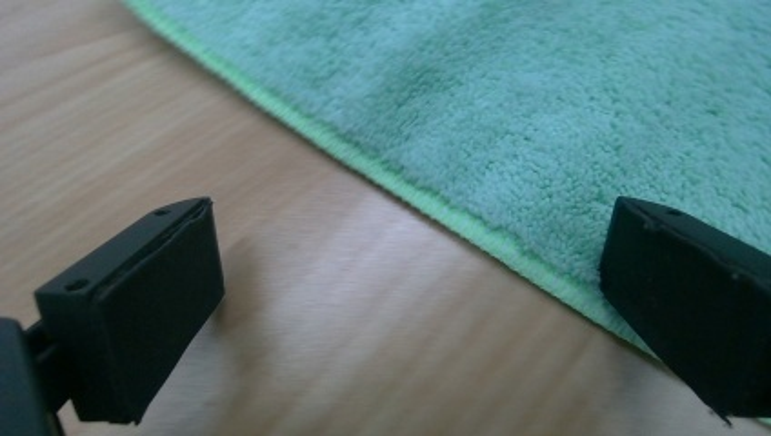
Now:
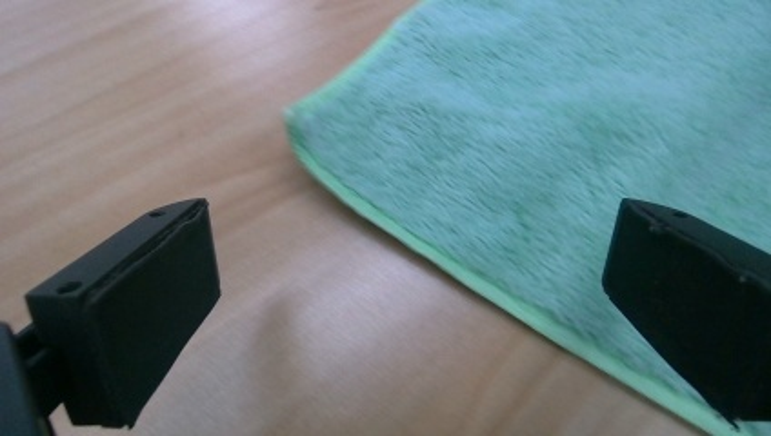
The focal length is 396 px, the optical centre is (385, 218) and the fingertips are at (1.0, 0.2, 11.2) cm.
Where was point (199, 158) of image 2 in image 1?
[36, 30]
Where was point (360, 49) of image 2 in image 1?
out of view
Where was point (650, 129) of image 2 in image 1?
out of view
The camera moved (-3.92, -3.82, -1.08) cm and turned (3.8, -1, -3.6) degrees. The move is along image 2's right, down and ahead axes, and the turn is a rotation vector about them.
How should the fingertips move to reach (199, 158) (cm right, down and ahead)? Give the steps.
Same point in image 1: (36, 30)
Lens distortion: small
Without the rotation = (36, 30) rotated by (-3.8, 1, 3.6) degrees = (69, 44)
Shift in x = 69 - 199 = -130 px
Pixels from centre = 69 - 385 = -316 px
Depth = (focal length * move right - pixels from centre * move ahead) / shift = (396 * (-3.92) - (-316) * (-1.08)) / (-130) = (-1552.32 - 341.28) / (-130) = -1893.6 / (-130) = 14.6 cm
Right of the camera = (x - centre x) * depth / focal length = (199 - 385) * 14.6 / 396 = -6.9 cm
Down from the camera = (y - centre y) * depth / focal length = (158 - 218) * 14.6 / 396 = -2.2 cm
Offset = (right, down, depth) - fingertips = (-6.9, -2.2, 14.6) - (1.0, 0.2, 11.2) = (-7.9, -2.4, 3.4) cm
Would closing now pinch that exact spot? no
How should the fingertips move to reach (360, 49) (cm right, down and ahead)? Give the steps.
Same point in image 1: out of view, so can't triangulate
Depth by eye ≈ 17.0 cm
Right of the camera = (x - centre x) * depth / focal length = (360 - 385) * 17.0 / 396 = -1.1 cm
Down from the camera = (y - centre y) * depth / focal length = (49 - 218) * 17.0 / 396 = -7.3 cm
Offset = (right, down, depth) - fingertips = (-1.1, -7.3, 17.0) - (1.0, 0.2, 11.2) = (-2.1, -7.5, 5.8) cm
Would closing now pinch that exact spot? no
